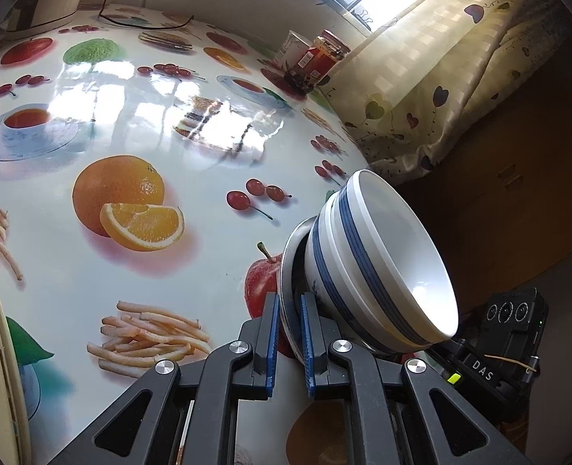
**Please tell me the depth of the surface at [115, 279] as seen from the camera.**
Approximately 104 mm.

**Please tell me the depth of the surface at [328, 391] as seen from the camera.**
Approximately 62 mm.

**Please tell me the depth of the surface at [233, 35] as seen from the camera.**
Approximately 412 mm.

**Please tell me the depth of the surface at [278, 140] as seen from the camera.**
Approximately 267 mm.

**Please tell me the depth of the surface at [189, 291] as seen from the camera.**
Approximately 128 mm.

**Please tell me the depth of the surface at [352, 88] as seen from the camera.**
Approximately 529 mm.

